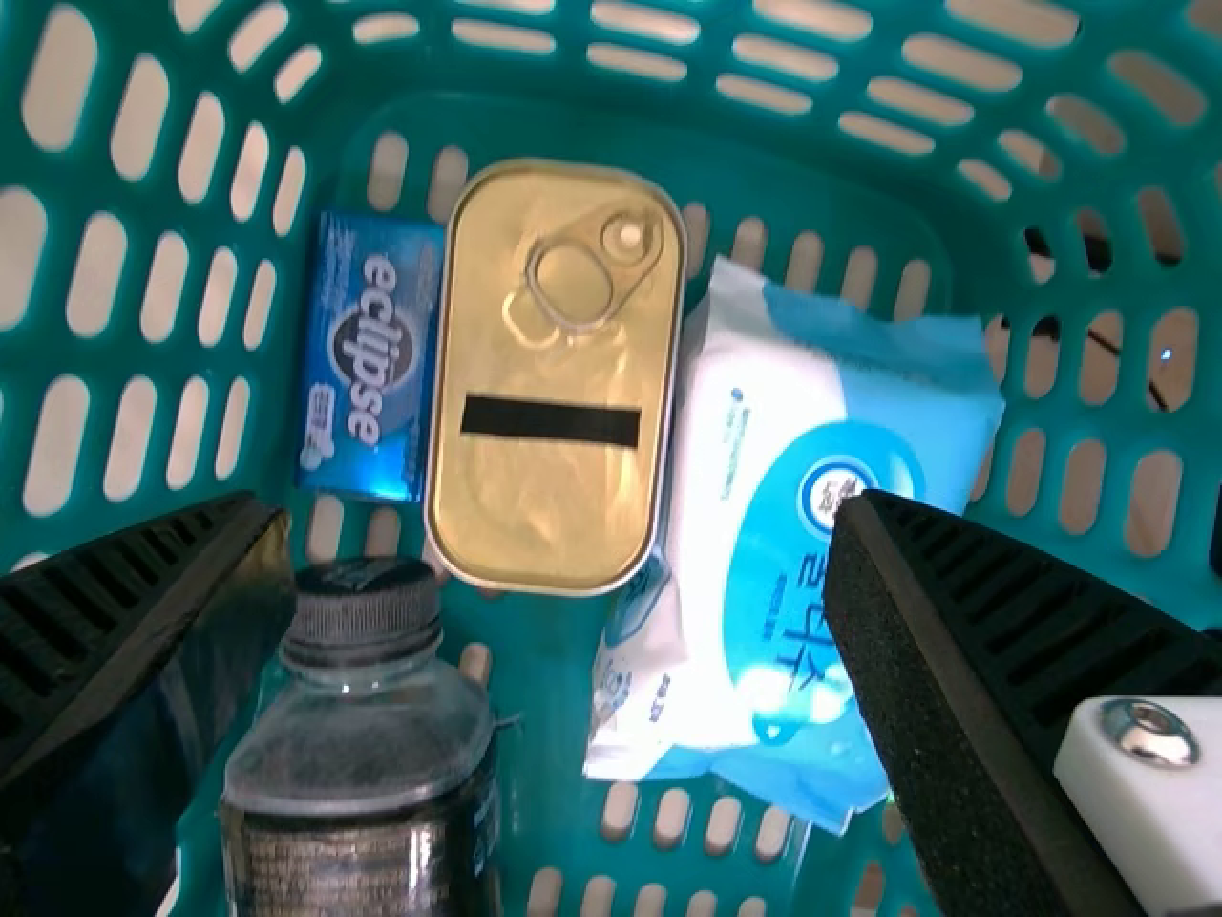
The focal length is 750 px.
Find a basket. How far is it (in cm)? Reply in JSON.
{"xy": [575, 121], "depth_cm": 21.8}
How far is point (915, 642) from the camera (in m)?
0.08
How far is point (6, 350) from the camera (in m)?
0.12
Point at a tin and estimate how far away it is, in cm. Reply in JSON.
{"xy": [545, 507], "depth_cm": 18.3}
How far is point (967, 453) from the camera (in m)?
0.19
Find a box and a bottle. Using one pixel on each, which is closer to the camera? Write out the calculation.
Box: at (371, 352), depth ≈ 20.0 cm
Bottle: at (365, 747), depth ≈ 17.8 cm
Depths: 17.8 < 20.0
Closer to the camera: bottle
